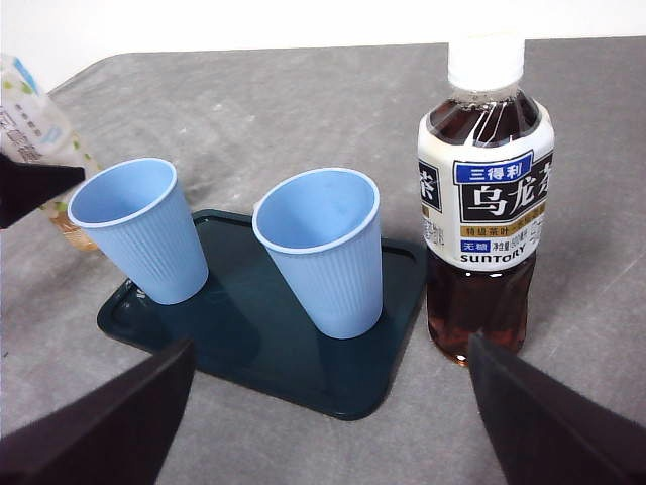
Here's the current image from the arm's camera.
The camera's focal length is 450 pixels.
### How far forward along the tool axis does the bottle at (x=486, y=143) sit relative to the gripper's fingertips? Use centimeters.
9.4 cm

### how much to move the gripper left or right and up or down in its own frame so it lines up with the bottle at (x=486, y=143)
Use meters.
0.066 m to the right, 0.040 m up

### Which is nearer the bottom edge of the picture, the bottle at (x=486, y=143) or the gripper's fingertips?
the gripper's fingertips

